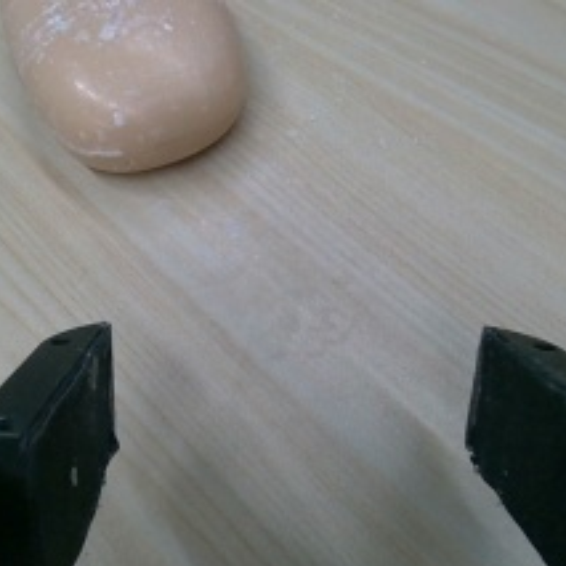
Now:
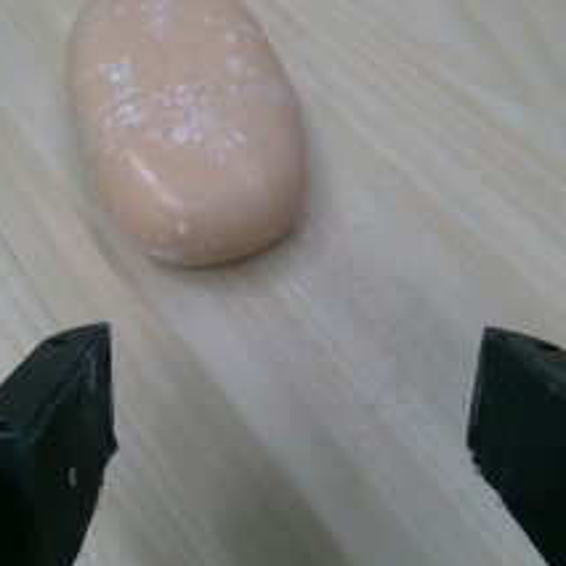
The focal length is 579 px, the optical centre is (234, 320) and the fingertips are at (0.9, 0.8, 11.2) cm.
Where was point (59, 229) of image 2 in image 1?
[6, 161]
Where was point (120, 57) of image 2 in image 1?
out of view
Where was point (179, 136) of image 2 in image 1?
[107, 33]
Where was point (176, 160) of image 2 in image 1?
[105, 54]
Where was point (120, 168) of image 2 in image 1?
[52, 72]
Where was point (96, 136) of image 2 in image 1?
[28, 51]
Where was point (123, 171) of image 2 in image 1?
[55, 74]
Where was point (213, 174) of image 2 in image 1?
[144, 61]
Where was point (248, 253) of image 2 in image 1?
[193, 153]
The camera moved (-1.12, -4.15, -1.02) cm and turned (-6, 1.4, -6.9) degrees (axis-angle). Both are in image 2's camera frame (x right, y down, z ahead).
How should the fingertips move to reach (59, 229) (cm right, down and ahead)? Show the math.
Same point in image 1: (6, 161)
Lens distortion: small
Corrected for the turn = (6, 161) rotated by (6, -1.4, 6.9) degrees = (6, 63)
Disparity in y = 63 − 229 = -166 px
Pixels from centre = 63 − 320 = -257 px
Depth = (focal length × move down − pixels from centre × move ahead) ÷ disparity = (579 × (-4.15) − (-257) × (-1.02)) ÷ (-166) = (-2402.85 − 262.14) ÷ (-166) = -2664.99 ÷ (-166) = 16.1 cm
Right of the camera = (x − centre x) × depth ÷ focal length = (59 − 234) × 16.1 ÷ 579 = -4.9 cm
Down from the camera = (y − centre y) × depth ÷ focal length = (229 − 320) × 16.1 ÷ 579 = -2.5 cm
Offset = (right, down, depth) − fingertips = (-4.9, -2.5, 16.1) − (0.9, 0.8, 11.2) = (-5.8, -3.3, 4.9) cm
If I closed now, would that point be between the fingertips? no
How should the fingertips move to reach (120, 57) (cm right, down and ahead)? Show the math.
Same point in image 1: out of view, so can't triangulate
Estimated depth ≈ 14.8 cm
Right of the camera = (x − centre x) × depth ÷ focal length = (120 − 234) × 14.8 ÷ 579 = -2.9 cm
Down from the camera = (y − centre y) × depth ÷ focal length = (57 − 320) × 14.8 ÷ 579 = -6.7 cm
Offset = (right, down, depth) − fingertips = (-2.9, -6.7, 14.8) − (0.9, 0.8, 11.2) = (-3.8, -7.5, 3.6) cm
If I closed now, would that point be between the fingertips? no
